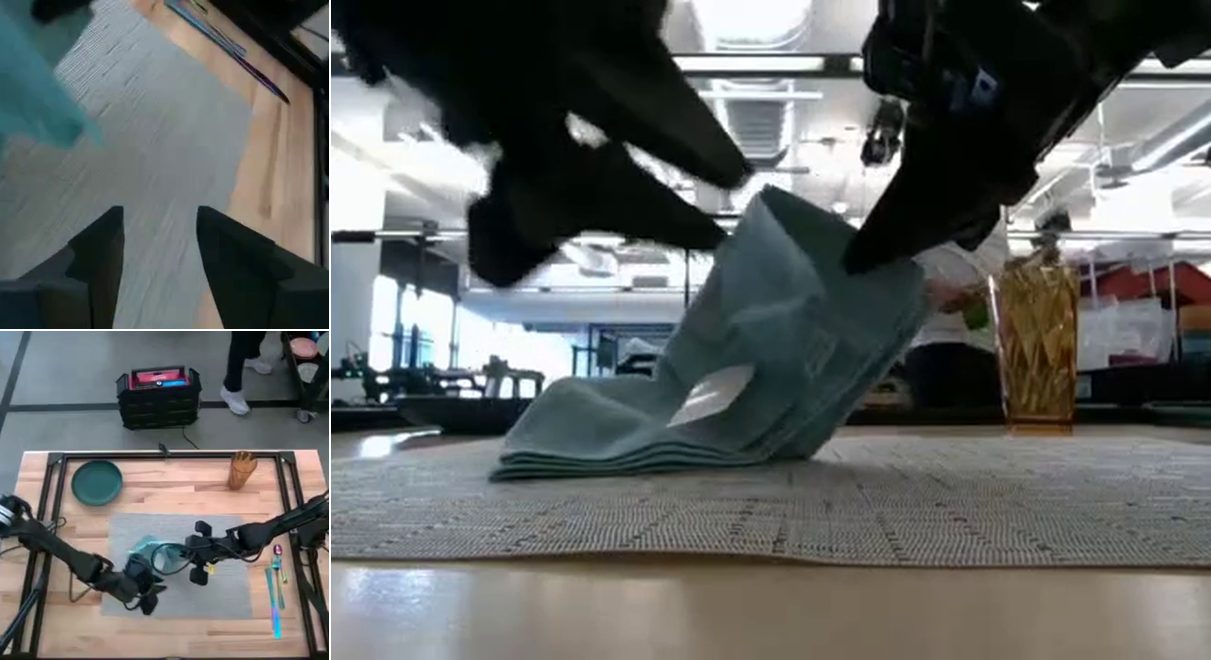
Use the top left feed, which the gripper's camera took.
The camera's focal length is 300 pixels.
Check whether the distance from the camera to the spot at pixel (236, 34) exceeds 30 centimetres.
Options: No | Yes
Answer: Yes
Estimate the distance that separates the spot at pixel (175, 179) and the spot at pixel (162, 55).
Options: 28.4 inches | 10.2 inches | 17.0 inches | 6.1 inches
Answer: 6.1 inches
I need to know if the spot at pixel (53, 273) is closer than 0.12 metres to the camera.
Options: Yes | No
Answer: Yes
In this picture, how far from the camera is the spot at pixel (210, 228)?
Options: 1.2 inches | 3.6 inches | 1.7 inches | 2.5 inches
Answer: 3.6 inches
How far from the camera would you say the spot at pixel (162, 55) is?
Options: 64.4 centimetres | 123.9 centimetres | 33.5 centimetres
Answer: 33.5 centimetres
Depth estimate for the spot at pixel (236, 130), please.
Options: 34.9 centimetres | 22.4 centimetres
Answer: 34.9 centimetres
